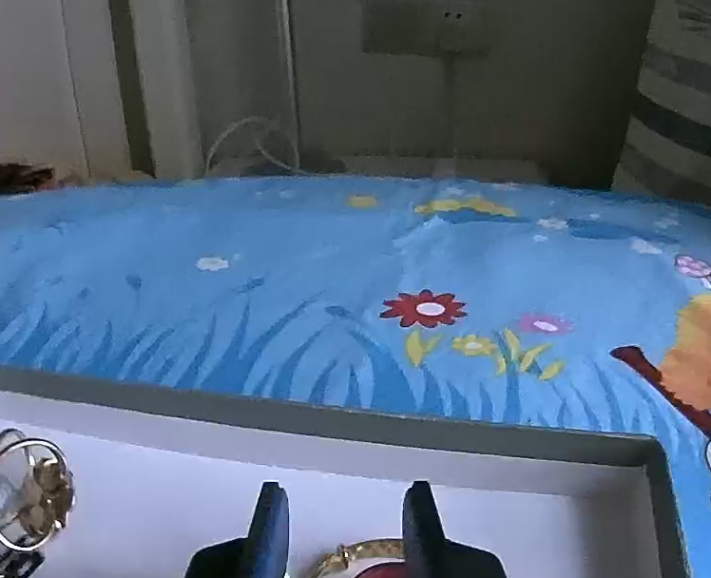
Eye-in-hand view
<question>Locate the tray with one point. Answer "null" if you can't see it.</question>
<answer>column 339, row 423</answer>
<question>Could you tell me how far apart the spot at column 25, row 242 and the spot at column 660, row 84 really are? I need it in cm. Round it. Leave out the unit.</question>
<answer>62</answer>
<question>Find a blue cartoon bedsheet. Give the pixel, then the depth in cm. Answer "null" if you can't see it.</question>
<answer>column 243, row 301, 30 cm</answer>
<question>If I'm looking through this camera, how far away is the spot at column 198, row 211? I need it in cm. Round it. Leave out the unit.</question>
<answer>40</answer>
